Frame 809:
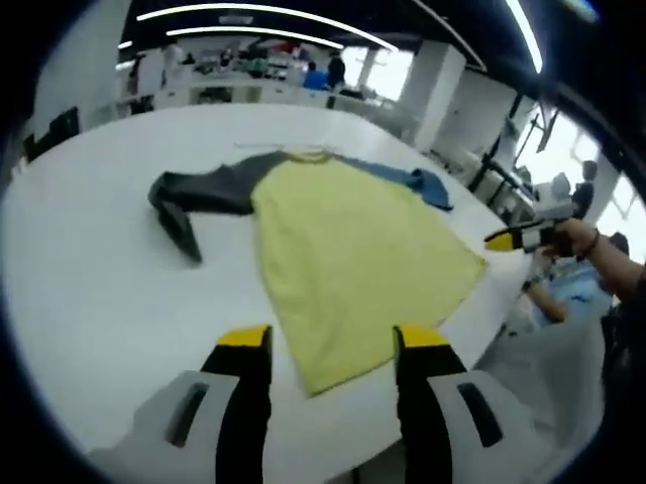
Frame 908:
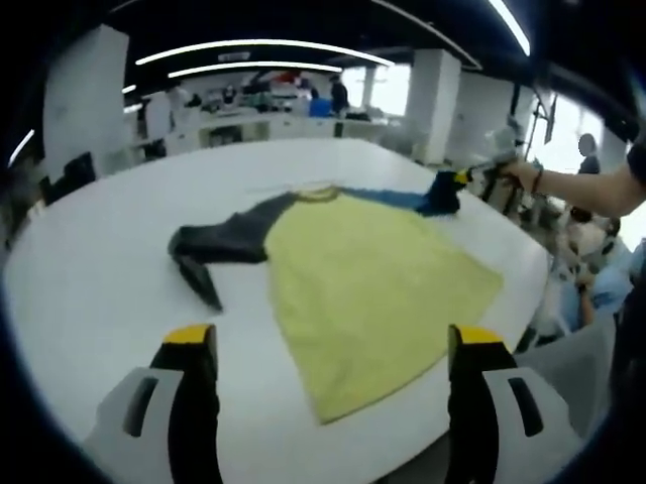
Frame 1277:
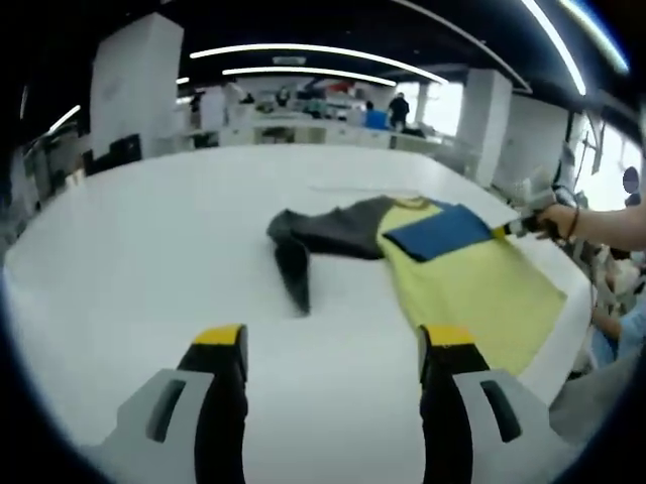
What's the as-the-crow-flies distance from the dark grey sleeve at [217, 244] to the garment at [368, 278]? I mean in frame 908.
231 millimeters
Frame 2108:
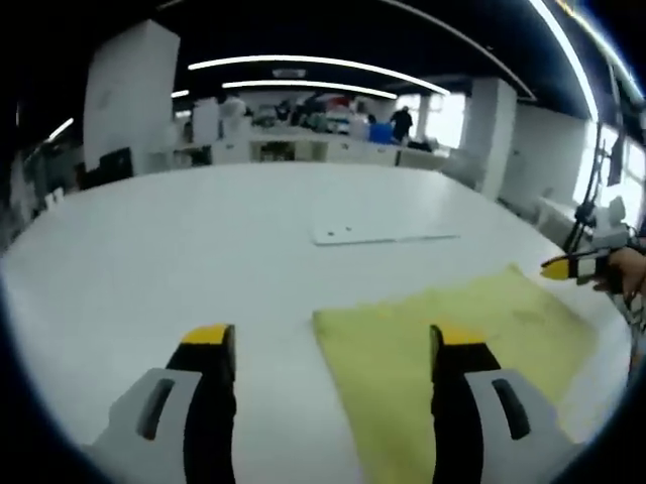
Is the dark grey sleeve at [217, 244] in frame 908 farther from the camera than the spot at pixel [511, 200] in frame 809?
no
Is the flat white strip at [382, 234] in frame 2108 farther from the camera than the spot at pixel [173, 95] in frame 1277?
no
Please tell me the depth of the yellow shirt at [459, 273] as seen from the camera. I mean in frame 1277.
290 millimeters
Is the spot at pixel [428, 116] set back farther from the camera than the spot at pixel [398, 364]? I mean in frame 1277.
yes
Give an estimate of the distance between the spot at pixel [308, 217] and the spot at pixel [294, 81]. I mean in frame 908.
5846 millimeters
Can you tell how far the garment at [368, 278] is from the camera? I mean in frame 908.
301 millimeters
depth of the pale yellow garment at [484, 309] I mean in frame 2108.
208 millimeters
